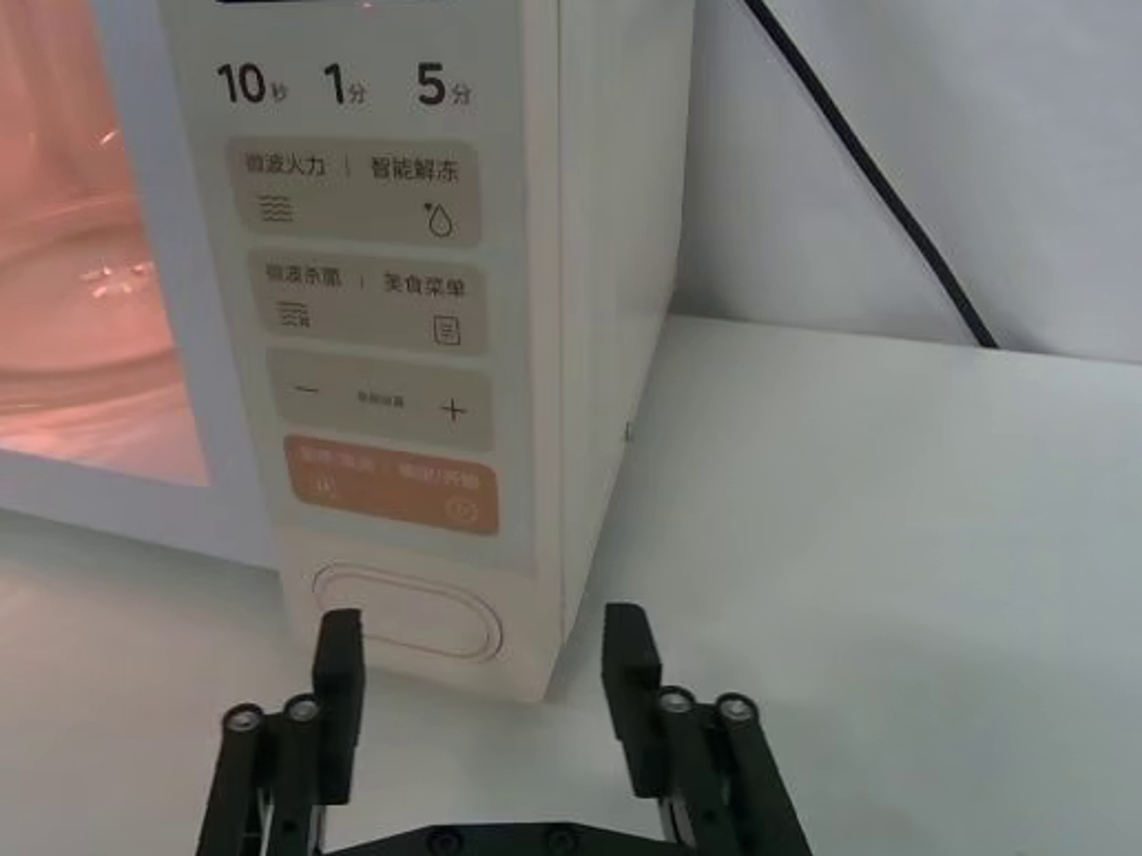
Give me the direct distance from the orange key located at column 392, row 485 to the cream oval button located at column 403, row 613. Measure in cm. Approx. 4.7 centimeters
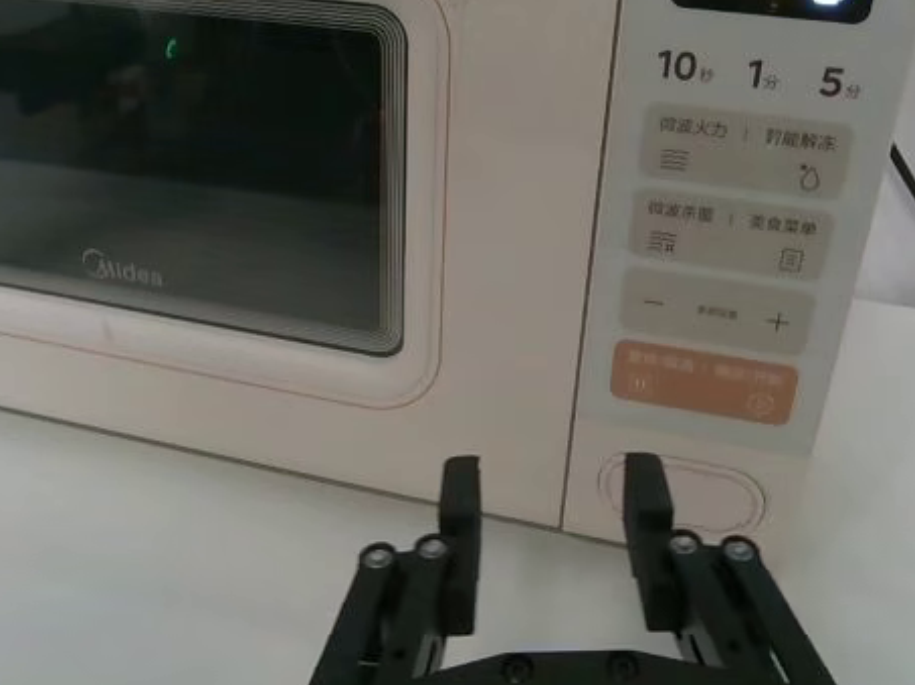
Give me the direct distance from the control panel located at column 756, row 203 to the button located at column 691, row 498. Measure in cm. Approx. 11.2 centimeters
